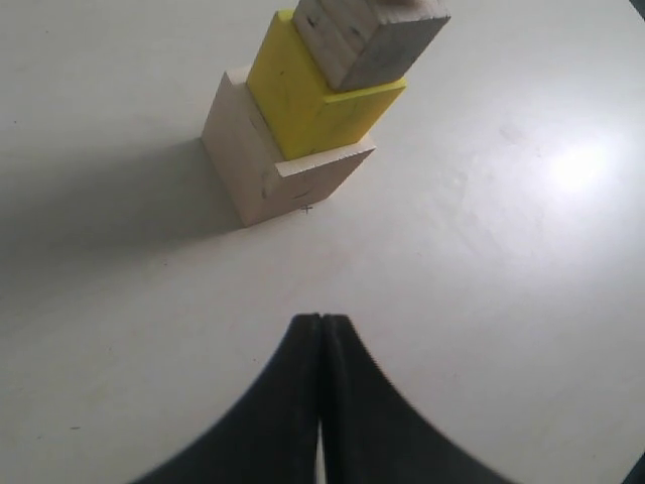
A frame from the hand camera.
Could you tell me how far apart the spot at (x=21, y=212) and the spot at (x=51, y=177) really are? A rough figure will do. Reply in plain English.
Going straight from the spot at (x=21, y=212) to the spot at (x=51, y=177) covers 1 in.
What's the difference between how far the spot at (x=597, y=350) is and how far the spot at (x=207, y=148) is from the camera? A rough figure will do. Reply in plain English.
The depth offset of the spot at (x=597, y=350) relative to the spot at (x=207, y=148) is 3 in.
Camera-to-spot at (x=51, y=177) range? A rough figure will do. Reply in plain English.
The spot at (x=51, y=177) has a depth from the camera of 13 in.
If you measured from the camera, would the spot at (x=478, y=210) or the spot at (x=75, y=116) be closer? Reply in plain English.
From the camera's viewpoint, the closer of the spot at (x=478, y=210) and the spot at (x=75, y=116) is the spot at (x=75, y=116).
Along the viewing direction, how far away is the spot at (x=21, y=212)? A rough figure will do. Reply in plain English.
The spot at (x=21, y=212) appears at a camera distance of 12 in.
